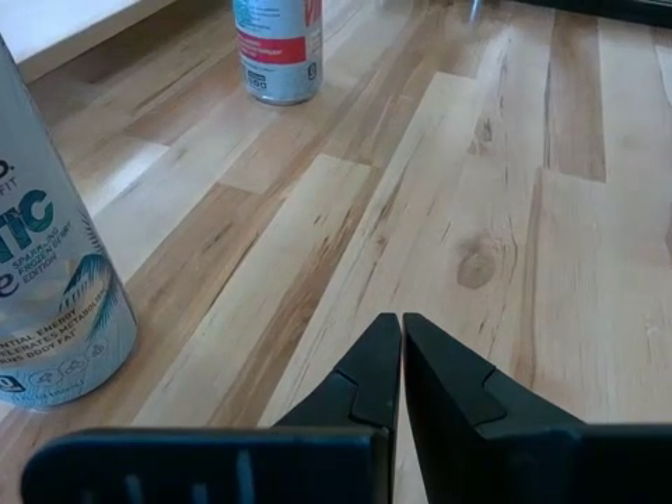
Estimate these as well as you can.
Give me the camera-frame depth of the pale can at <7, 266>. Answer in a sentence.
The pale can at <7, 266> sits about 5.0 inches away.
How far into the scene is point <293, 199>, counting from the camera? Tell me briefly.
Maybe 10.2 inches.
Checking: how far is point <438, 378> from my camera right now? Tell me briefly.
About 2.8 inches from the camera.
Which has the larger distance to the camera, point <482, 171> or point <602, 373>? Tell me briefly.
Probably point <482, 171>.
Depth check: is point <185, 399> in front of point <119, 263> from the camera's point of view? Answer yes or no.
Yes
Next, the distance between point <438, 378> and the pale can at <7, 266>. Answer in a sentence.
It comes to 4.7 inches.
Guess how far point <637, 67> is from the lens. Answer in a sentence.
Its depth is about 15.2 inches.
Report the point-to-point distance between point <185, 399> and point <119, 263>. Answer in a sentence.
I'd say 3.3 inches.
